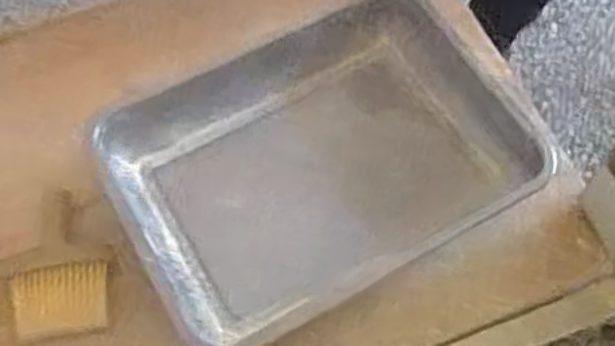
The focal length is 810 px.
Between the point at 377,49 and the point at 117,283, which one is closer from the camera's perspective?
the point at 117,283

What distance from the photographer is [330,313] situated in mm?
757

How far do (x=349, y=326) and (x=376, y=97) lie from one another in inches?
10.21

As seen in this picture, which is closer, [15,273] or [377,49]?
[15,273]

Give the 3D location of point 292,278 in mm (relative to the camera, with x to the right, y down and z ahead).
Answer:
(-14, 103, 793)

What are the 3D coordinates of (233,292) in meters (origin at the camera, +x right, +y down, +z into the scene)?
(-0.071, 0.115, 0.776)

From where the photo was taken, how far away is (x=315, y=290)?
0.786 m

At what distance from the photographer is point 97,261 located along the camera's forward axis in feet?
2.529

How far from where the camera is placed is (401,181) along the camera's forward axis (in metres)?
0.849

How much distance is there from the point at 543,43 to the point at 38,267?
4.149ft

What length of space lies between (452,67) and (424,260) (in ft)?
0.712

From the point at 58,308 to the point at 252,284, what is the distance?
0.597 ft

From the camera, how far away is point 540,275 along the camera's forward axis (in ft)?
2.563

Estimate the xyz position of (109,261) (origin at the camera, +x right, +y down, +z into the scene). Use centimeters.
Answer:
(-18.8, 8.4, 77.0)

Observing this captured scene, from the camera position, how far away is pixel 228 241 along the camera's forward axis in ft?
2.663

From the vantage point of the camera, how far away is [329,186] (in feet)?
2.796

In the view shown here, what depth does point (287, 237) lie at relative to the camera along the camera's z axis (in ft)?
2.693

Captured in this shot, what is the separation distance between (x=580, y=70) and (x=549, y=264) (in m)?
1.017

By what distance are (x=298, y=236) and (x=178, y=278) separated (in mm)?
131

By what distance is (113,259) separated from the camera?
769mm
